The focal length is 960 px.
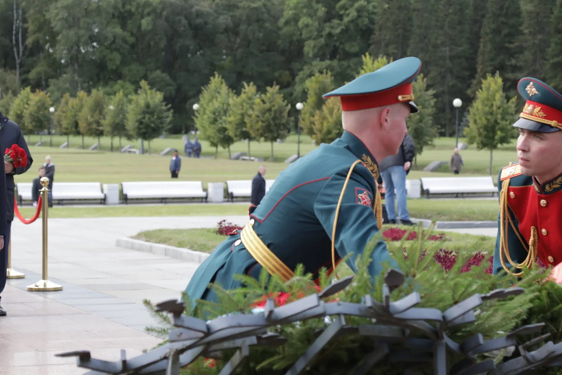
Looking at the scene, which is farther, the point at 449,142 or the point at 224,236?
the point at 449,142

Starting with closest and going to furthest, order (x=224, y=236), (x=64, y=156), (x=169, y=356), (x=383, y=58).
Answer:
(x=169, y=356) < (x=224, y=236) < (x=383, y=58) < (x=64, y=156)

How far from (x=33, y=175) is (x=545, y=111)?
41.6 meters

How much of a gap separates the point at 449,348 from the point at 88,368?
0.78 m

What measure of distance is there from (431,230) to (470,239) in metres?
12.2

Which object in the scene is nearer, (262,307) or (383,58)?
(262,307)

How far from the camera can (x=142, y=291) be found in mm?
11025

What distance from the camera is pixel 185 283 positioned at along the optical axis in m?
11.7

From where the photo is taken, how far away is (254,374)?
2037mm

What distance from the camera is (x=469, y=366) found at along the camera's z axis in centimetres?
216

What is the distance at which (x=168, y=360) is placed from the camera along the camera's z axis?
1.92 metres

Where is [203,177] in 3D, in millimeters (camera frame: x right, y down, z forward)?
(-3258, -422, 40193)

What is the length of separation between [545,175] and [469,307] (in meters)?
2.46

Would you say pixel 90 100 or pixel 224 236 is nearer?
pixel 224 236

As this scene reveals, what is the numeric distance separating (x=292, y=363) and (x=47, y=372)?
16.2 ft

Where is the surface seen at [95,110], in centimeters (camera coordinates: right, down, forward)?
(-1390, -579, 7121)

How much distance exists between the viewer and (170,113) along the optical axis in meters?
65.9

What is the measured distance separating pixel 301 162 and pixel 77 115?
71744 millimetres

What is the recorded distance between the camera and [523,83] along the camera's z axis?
14.7ft

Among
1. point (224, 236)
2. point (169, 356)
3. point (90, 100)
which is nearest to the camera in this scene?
point (169, 356)

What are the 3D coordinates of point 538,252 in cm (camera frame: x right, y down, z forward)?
(114, 29, 429)

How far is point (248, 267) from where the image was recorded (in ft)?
9.93

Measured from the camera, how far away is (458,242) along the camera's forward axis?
13328mm
